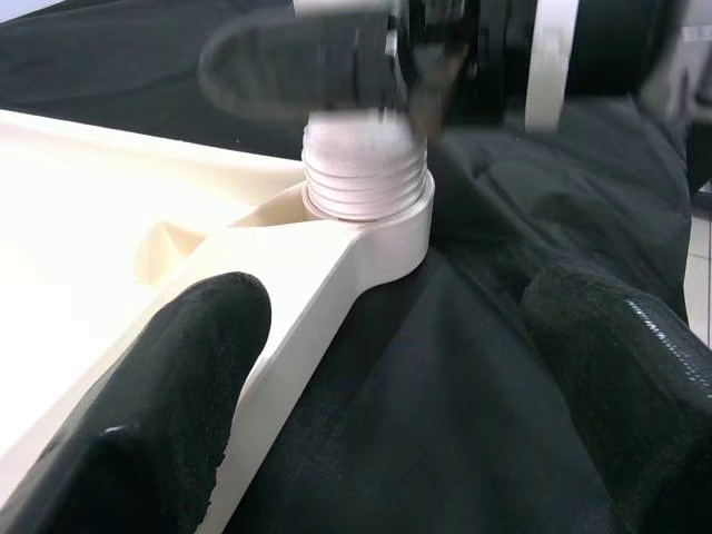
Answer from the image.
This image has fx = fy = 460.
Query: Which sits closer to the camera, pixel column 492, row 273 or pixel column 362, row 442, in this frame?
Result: Pixel column 362, row 442
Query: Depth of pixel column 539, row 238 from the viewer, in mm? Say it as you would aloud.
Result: Two hundred thirty millimetres
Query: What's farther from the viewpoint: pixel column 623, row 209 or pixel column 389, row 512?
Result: Pixel column 623, row 209
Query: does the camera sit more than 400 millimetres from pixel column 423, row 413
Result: No
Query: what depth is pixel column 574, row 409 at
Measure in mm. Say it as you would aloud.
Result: Eighty-three millimetres
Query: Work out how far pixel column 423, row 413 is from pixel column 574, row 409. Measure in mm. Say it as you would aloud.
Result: Ninety-one millimetres
